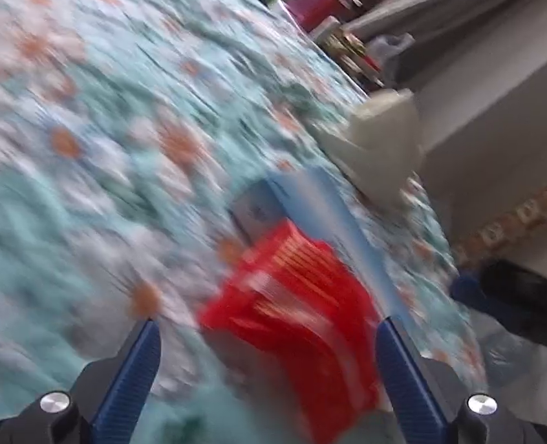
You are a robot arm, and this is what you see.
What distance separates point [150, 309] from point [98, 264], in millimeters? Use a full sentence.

The distance separating point [150, 309] and point [98, 264] is roughly 28 mm.

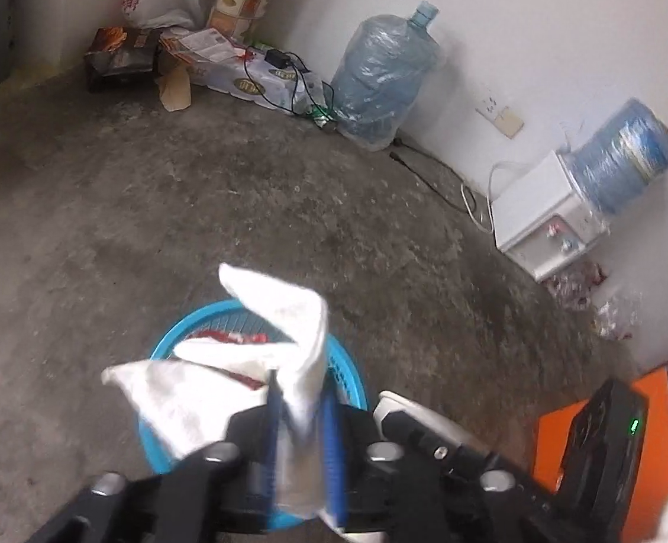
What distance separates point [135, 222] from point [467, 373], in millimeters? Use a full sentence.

The distance separating point [135, 222] and point [467, 373] is roughly 849 mm.

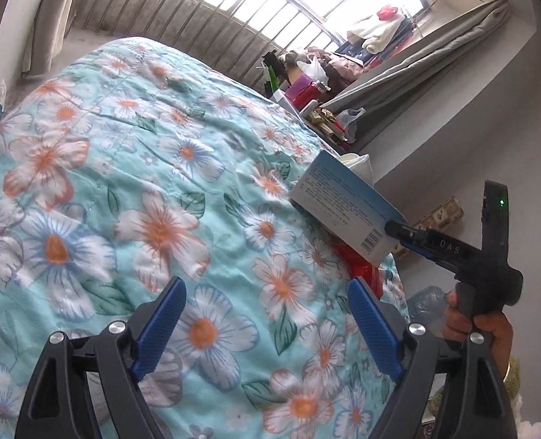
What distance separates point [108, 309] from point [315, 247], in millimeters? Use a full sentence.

The distance separating point [108, 309] and point [315, 247] is roughly 225 mm.

